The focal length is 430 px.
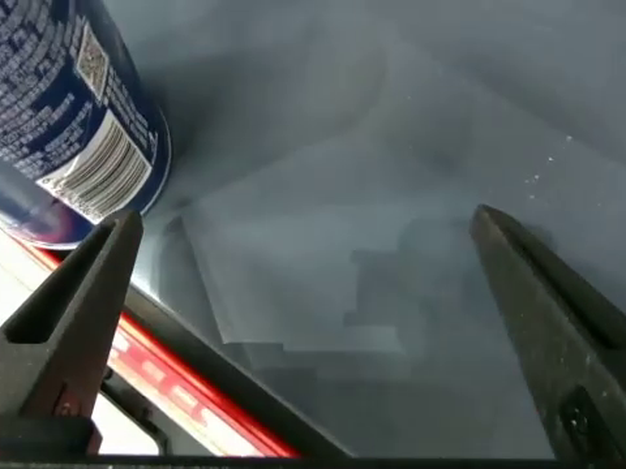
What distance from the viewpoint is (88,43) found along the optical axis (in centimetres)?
9.5

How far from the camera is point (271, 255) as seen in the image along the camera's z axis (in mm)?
140

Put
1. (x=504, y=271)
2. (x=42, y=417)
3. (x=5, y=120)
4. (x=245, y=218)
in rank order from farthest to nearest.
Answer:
(x=245, y=218), (x=504, y=271), (x=5, y=120), (x=42, y=417)

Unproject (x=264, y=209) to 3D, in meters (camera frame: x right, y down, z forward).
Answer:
(-0.017, -0.008, 0.146)

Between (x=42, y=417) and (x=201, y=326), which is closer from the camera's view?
(x=42, y=417)

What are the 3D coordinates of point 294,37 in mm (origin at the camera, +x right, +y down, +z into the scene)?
(-7, -76, 167)

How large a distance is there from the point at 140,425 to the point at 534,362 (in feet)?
2.961

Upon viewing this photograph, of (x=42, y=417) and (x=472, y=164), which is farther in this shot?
(x=472, y=164)

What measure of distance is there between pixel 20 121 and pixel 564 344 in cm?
11.9

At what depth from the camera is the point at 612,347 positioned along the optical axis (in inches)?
3.28

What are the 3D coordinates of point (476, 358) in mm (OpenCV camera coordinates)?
(49, 38, 136)

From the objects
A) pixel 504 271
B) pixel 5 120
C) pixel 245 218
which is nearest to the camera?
pixel 5 120

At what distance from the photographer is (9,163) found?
94mm

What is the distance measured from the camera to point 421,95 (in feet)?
0.535

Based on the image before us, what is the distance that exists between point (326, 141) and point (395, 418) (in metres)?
0.093

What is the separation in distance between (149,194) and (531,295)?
11.2cm

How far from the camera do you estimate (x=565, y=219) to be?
15.4cm

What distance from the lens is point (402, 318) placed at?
0.138 meters

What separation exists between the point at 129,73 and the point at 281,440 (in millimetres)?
115

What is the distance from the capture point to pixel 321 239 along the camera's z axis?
0.143 metres

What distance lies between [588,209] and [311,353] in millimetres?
106

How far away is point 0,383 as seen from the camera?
6.6cm

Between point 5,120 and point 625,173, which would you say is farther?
point 625,173
